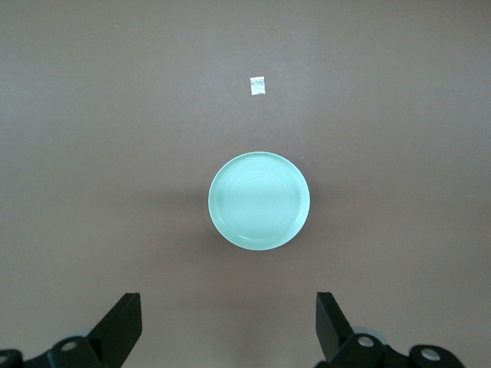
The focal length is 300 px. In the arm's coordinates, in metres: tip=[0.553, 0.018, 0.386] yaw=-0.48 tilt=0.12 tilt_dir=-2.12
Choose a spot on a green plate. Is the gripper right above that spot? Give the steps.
Green plate: at (258, 202)
Where the gripper would land: (244, 176)
Offset right in the image: about 0.027 m
Offset up in the image: about -0.049 m
Image right, in the arm's axes = (cos(yaw), sin(yaw)) = (cos(-0.48), sin(-0.48)) = (0.887, -0.462)
Image up, in the arm's axes = (-sin(yaw), cos(yaw)) = (0.462, 0.887)
Move = offset right * image right + offset up * image up = 0.027 * (0.887, -0.462) + (-0.049) * (0.462, 0.887) = (0.001, -0.056) m
New position = tip + move = (0.553, 0.018) + (0.001, -0.056) = (0.554, -0.038) m
Distance to move = sqrt(0.001^2 + (-0.056)^2) = 0.056 m
Lined up (within 0.02 m)? 0.056 >= 0.02, so no
